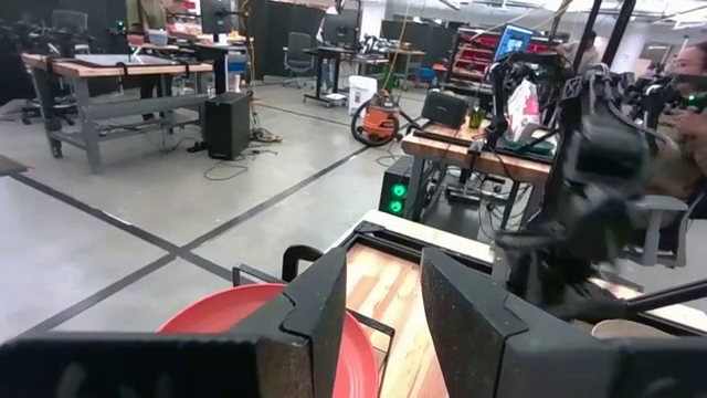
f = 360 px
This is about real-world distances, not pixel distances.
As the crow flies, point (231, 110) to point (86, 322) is 2.31 m.
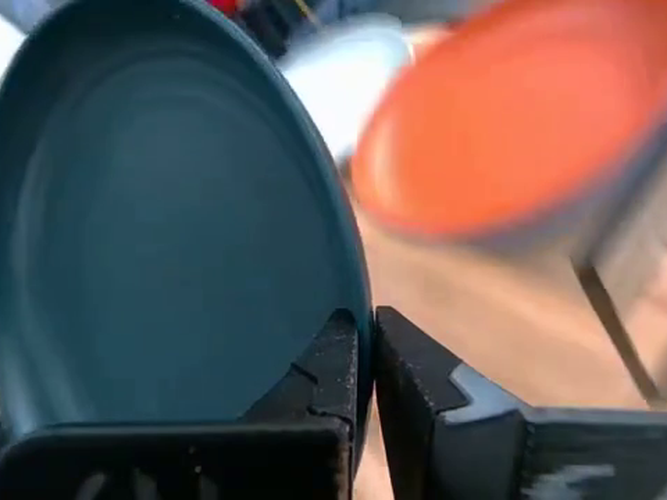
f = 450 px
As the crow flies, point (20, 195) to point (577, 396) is 0.36 m.
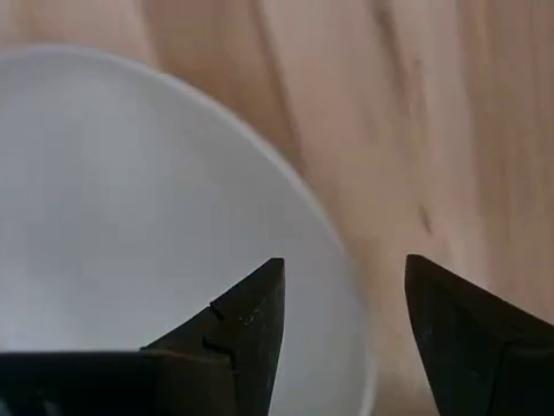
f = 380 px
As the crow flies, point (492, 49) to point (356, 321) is 0.11 m.
